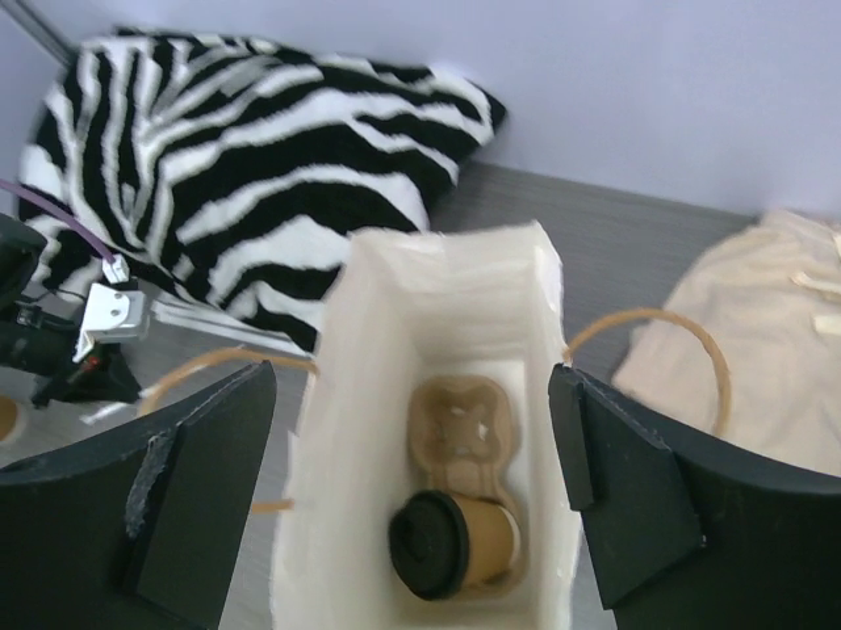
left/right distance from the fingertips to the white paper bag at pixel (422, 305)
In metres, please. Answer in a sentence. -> It's 0.002 m to the right.
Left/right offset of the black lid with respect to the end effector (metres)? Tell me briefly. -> Roughly 0.007 m to the right for the black lid.
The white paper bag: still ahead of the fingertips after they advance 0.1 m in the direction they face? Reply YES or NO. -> YES.
